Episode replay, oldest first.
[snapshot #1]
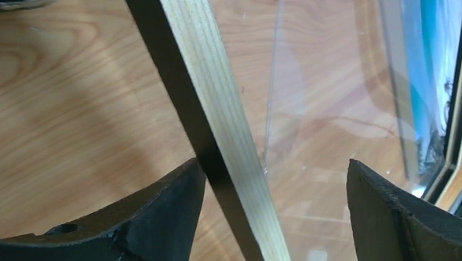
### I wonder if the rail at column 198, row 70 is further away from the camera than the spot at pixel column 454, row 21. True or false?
False

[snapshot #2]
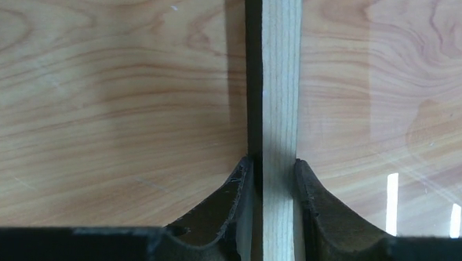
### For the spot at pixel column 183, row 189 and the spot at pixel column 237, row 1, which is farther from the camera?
The spot at pixel column 183, row 189

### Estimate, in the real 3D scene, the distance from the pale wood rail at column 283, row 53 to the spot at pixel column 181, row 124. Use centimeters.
5.0 centimetres

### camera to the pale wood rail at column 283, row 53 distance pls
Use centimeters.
12.1 centimetres

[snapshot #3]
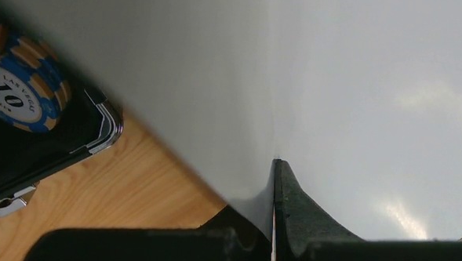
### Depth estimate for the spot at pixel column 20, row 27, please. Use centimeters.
13.4 centimetres

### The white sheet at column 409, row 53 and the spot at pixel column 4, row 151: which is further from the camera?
The white sheet at column 409, row 53

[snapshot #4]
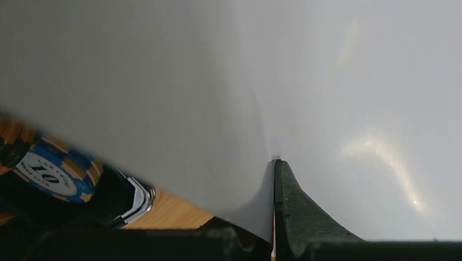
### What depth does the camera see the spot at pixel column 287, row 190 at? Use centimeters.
10.4 centimetres

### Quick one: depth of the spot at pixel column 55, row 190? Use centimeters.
15.4 centimetres

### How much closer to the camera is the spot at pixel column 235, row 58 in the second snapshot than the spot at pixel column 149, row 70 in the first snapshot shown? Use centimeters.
6.1 centimetres

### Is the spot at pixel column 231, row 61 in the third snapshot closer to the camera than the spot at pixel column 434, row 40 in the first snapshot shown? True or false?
True

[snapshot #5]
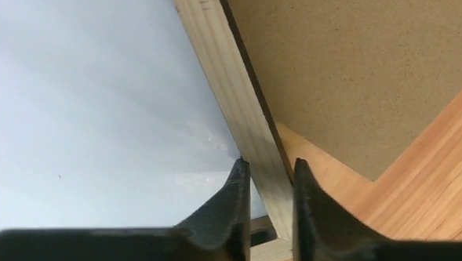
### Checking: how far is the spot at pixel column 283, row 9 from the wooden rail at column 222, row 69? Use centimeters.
3.6 centimetres

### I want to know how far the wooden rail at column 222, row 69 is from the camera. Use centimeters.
12.4 centimetres

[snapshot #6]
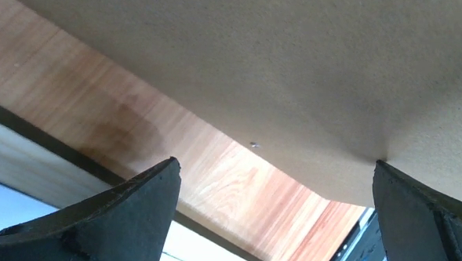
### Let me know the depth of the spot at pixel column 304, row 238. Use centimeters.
27.5 centimetres

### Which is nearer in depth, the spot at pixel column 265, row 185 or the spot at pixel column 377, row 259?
The spot at pixel column 265, row 185

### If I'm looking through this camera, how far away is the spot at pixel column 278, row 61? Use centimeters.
9.7 centimetres

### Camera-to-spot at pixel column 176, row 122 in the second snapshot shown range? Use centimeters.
14.1 centimetres

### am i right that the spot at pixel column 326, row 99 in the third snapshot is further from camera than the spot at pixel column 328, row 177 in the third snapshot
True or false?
False

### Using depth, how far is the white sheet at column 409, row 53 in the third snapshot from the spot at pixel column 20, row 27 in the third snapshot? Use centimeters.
19.4 centimetres

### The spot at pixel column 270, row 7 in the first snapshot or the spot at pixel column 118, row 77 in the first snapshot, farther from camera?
The spot at pixel column 270, row 7 in the first snapshot

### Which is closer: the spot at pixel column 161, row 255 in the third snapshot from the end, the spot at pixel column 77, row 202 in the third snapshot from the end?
The spot at pixel column 161, row 255 in the third snapshot from the end

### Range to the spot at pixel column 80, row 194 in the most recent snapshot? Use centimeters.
13.6 centimetres

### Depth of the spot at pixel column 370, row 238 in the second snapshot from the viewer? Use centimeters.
6.7 centimetres

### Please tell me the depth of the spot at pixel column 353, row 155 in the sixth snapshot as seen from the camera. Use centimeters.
13.9 centimetres

